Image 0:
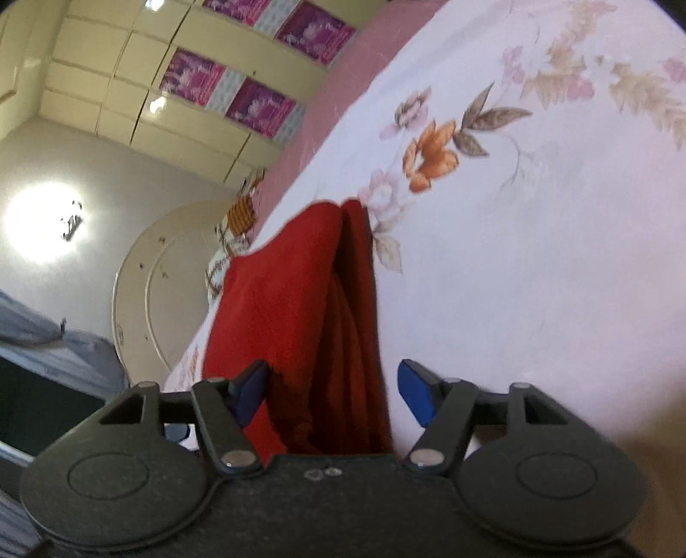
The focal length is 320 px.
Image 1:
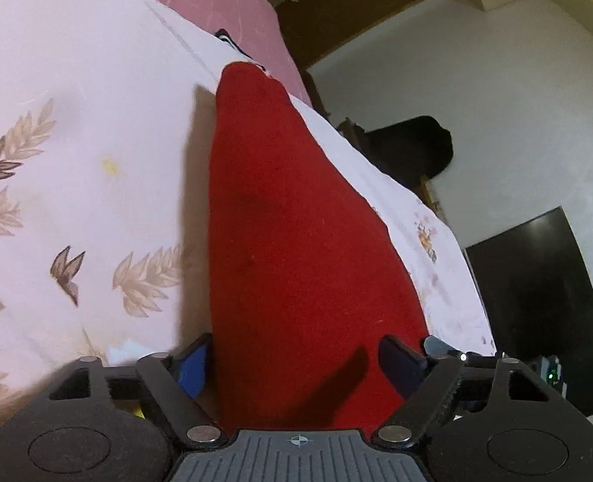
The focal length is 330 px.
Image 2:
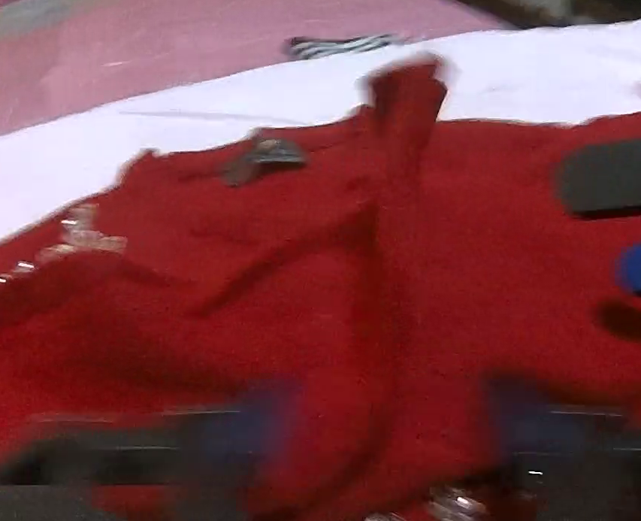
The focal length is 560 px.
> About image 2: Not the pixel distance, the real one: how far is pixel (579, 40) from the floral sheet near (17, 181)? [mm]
The 3D distance between pixel (579, 40) and the floral sheet near (17, 181) comes to 421 mm.
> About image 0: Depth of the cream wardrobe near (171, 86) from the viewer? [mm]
The distance from the camera to the cream wardrobe near (171, 86) is 1840 mm.
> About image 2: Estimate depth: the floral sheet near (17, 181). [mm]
The estimated depth of the floral sheet near (17, 181) from the camera is 281 mm.
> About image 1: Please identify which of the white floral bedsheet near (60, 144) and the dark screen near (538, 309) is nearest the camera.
From the camera's viewpoint, the closer of the white floral bedsheet near (60, 144) and the dark screen near (538, 309) is the white floral bedsheet.
